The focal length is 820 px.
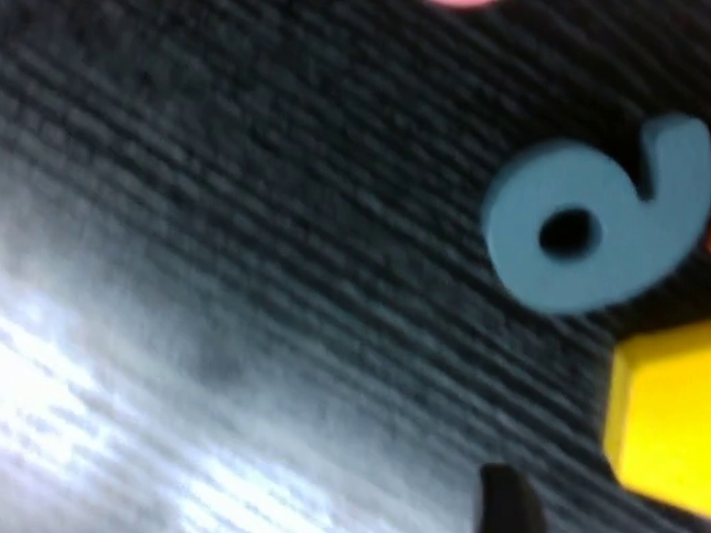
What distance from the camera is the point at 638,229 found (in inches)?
5.48

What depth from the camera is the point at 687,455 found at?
150mm

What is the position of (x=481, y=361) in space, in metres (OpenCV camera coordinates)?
(0.024, 0.019, 0.159)

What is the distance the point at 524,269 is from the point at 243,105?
2.27 inches

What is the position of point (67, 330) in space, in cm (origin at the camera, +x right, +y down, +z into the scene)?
(-5.7, 1.3, 16.2)

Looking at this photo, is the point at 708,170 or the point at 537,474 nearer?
the point at 708,170

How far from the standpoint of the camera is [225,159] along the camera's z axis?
0.494 ft

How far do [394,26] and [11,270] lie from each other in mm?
85

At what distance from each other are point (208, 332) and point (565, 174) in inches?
2.89

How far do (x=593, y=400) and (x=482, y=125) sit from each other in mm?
58

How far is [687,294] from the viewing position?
0.15 metres

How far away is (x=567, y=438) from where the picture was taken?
0.16 meters

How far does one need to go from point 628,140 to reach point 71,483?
13.0 cm

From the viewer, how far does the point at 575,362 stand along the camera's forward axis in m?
0.16

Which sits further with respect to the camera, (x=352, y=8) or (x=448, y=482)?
(x=448, y=482)

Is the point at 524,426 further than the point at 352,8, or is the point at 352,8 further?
the point at 524,426

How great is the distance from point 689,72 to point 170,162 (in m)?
0.09

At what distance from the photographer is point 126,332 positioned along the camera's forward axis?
161 mm

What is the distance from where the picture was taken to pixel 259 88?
14.7 cm

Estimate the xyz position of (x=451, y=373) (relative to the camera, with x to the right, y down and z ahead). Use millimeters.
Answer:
(19, 21, 160)

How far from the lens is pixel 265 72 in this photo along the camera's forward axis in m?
0.15
